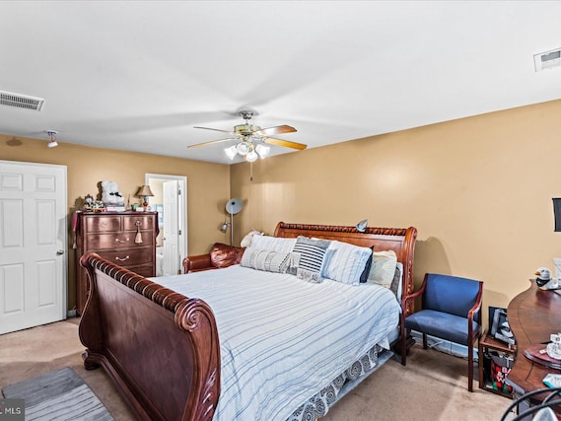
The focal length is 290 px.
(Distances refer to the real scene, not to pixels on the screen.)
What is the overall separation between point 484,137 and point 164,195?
534cm

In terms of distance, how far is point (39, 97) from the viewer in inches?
97.1

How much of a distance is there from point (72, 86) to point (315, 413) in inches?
120

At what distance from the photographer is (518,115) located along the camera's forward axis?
2.86m

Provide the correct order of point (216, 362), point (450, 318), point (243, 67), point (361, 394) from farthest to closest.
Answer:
point (450, 318) → point (361, 394) → point (243, 67) → point (216, 362)

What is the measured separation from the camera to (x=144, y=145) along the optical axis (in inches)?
171

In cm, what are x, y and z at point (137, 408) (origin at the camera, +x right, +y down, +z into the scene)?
(-98, 136, 199)

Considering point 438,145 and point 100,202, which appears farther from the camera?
point 100,202

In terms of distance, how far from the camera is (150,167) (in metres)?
5.00

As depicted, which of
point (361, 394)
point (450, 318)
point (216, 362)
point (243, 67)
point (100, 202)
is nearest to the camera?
point (216, 362)

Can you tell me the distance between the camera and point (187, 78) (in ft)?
7.22

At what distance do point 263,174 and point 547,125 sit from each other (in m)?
3.81

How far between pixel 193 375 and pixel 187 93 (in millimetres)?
2101

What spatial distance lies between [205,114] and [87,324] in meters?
2.31

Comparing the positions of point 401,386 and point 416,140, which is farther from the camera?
point 416,140

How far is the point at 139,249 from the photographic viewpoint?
14.8 feet

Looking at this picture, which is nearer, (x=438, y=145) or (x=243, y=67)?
(x=243, y=67)

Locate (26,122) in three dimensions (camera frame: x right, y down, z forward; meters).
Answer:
(-2.80, -0.97, 3.16)

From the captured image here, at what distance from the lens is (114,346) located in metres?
2.51

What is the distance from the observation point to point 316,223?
15.0ft

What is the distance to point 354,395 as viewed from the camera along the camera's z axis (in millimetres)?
2464

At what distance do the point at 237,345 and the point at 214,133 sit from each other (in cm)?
276

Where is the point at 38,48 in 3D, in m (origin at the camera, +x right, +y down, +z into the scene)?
(-1.49, -1.00, 1.78)
